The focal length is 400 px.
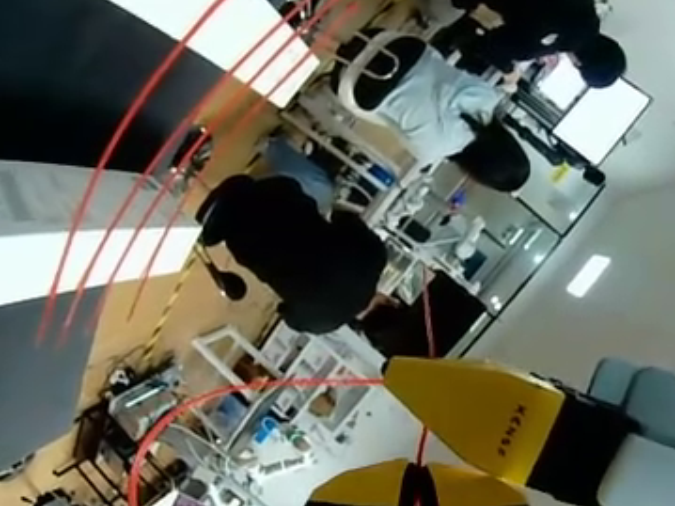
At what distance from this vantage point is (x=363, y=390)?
4687 millimetres

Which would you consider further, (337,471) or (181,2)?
(337,471)

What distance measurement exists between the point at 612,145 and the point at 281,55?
221.1 centimetres

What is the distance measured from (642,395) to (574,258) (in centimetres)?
584.0

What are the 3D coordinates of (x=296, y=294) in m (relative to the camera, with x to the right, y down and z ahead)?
(-0.152, 0.147, 1.429)

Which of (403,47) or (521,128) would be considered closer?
(403,47)

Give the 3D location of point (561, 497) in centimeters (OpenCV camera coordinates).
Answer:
(5.3, 6.1, 7.2)

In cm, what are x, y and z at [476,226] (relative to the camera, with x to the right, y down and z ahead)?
(110.2, -22.2, 303.1)

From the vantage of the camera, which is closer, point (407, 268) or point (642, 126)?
point (407, 268)

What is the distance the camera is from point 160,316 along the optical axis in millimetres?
2333

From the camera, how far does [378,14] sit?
1.920 metres

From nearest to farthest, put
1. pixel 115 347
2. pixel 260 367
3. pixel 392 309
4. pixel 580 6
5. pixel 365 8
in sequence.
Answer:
pixel 580 6 < pixel 392 309 < pixel 365 8 < pixel 115 347 < pixel 260 367

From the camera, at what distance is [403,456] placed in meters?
4.654

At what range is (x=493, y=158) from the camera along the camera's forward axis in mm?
1219

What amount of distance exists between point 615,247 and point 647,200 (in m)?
0.827

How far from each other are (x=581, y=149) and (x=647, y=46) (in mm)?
1357

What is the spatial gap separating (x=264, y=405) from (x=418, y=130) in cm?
251.6

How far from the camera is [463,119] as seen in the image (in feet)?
3.902

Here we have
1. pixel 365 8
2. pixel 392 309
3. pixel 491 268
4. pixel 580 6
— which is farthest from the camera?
pixel 491 268

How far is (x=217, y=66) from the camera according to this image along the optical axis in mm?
412

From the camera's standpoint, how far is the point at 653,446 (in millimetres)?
61

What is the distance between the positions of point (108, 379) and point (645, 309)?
3.962 meters

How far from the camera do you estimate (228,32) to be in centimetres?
25.3
